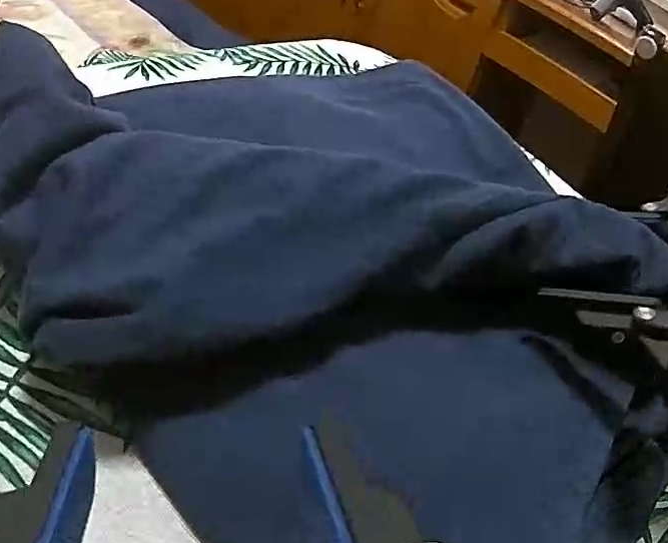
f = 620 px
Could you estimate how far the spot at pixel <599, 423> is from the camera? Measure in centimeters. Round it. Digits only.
22
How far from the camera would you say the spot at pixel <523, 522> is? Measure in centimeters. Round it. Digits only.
18
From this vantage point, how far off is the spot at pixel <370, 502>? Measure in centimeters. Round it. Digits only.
9
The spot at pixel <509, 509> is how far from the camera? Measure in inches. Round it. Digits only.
7
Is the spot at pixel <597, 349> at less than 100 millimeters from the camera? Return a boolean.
false
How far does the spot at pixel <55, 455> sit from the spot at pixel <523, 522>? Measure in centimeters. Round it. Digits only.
15
